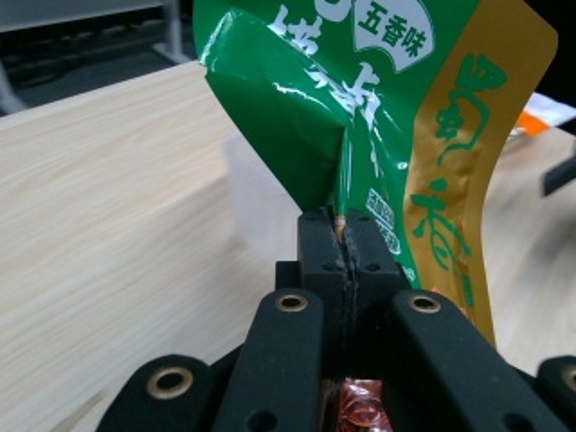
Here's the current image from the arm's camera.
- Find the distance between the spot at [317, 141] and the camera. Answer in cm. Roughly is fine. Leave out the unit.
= 12
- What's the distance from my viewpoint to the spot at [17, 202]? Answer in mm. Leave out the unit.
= 334
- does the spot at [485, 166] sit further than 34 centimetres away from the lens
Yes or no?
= no
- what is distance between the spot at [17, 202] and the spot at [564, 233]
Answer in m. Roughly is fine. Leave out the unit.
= 0.52
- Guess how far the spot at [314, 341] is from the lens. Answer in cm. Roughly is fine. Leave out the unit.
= 6
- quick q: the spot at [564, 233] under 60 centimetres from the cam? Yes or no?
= yes
